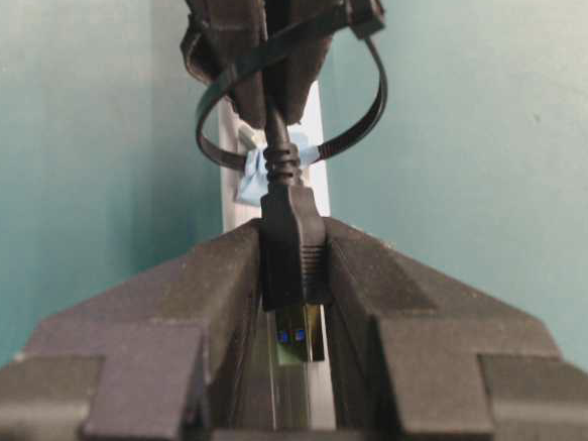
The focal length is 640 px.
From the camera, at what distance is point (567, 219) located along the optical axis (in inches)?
8.42

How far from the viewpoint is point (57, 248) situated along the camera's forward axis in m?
0.193

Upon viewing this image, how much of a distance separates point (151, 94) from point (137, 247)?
0.052 m

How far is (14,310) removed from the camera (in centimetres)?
18.7

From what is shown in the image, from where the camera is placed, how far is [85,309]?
0.276 feet

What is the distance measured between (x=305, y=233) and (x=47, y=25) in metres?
0.133

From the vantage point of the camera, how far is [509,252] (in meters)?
0.209

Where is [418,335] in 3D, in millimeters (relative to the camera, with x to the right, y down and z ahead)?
(15, 14, 77)

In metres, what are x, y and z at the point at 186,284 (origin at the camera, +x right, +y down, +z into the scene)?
(-0.017, 0.010, 0.098)

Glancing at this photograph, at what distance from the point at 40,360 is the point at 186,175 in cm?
13.5

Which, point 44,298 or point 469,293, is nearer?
point 469,293

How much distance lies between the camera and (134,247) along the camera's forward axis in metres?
0.196

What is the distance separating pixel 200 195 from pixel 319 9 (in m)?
0.089

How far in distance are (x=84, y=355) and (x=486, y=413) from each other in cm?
4.5

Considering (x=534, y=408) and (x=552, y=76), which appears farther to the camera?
(x=552, y=76)

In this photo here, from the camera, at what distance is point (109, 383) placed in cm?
6.9

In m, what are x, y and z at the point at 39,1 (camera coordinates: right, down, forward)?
(-0.087, -0.075, 0.216)

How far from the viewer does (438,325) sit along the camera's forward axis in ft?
0.259

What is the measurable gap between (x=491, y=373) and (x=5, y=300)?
158mm

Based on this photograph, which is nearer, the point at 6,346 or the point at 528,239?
the point at 6,346

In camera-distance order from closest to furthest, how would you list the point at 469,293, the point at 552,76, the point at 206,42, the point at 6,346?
the point at 469,293
the point at 206,42
the point at 6,346
the point at 552,76

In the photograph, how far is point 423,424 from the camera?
0.066 metres

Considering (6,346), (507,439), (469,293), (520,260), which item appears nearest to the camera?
(507,439)
